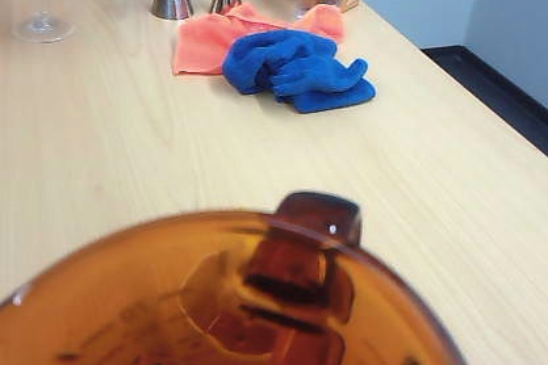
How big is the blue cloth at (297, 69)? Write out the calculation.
Real size ≈ 17.3 cm
Opposite edges: (231, 48), (373, 95)
Size in the image = √((373 − 231)² + (95 − 48)²) = 150 px
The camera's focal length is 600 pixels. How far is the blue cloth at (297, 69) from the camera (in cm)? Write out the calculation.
Distance from the camera = focal length × real size ÷ size in the image = 600 × 17.3 ÷ 150 = 69.2 cm
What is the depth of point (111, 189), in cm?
53.2
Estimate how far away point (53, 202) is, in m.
0.512
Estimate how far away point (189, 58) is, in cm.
73.3
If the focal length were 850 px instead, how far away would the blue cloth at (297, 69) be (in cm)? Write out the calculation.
Distance from the camera = focal length × real size ÷ size in the image = 850 × 17.3 ÷ 150 = 98.0 cm
